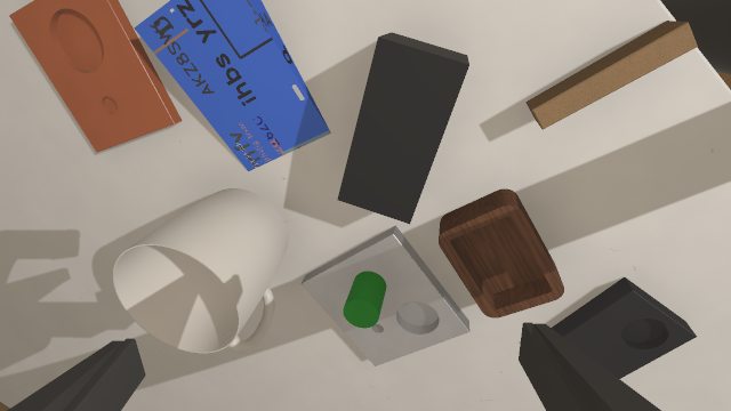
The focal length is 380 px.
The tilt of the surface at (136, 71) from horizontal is 0 deg.
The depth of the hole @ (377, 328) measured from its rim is 0.7 centimeters.
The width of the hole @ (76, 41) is 4.7 centimeters.
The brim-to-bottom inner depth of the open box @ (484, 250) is 2.0 centimeters.
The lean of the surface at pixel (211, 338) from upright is 0 deg.
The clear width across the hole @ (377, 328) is 1.1 centimeters.
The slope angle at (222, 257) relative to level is 90 deg.
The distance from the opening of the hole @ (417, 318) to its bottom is 1.1 centimeters.
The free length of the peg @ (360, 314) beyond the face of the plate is 3.8 centimeters.
